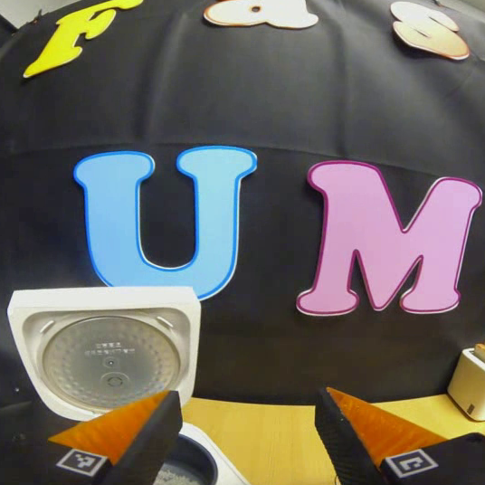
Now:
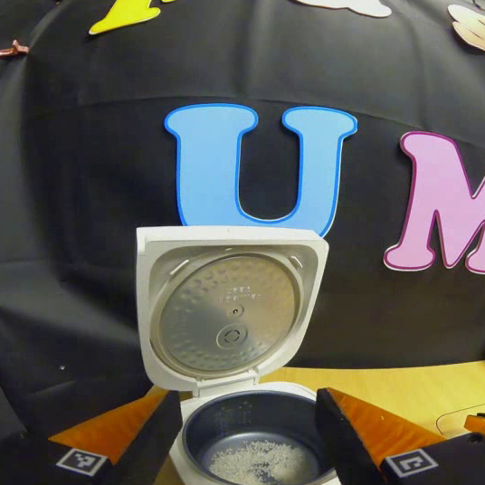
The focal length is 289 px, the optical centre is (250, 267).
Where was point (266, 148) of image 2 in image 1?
[166, 194]
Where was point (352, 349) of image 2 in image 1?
[279, 390]
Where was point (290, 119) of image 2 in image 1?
[184, 163]
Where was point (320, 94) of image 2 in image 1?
[220, 130]
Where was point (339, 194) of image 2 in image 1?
[240, 239]
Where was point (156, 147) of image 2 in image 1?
[69, 196]
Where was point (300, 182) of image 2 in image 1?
[197, 229]
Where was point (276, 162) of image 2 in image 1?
[176, 207]
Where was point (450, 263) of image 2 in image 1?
[379, 306]
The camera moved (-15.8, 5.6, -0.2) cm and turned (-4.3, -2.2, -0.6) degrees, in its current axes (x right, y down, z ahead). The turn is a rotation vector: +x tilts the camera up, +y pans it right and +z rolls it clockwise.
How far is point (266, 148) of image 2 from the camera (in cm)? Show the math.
Match in image 1: (166, 194)
Lens distortion: too large to triangulate
Depth ≈ 46.8 cm
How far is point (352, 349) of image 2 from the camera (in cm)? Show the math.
Match in image 1: (279, 390)
Lens distortion: too large to triangulate
Depth ≈ 64.4 cm
